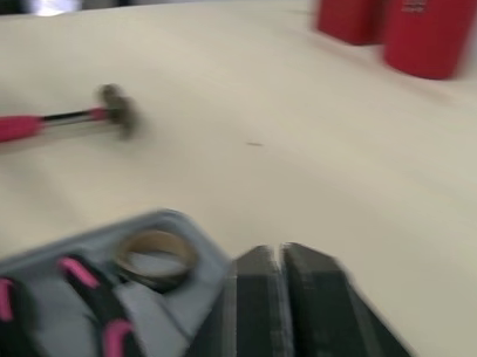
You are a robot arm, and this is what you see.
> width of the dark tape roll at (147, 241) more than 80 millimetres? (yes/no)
No.
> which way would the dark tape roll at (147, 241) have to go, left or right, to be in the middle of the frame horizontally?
Right.
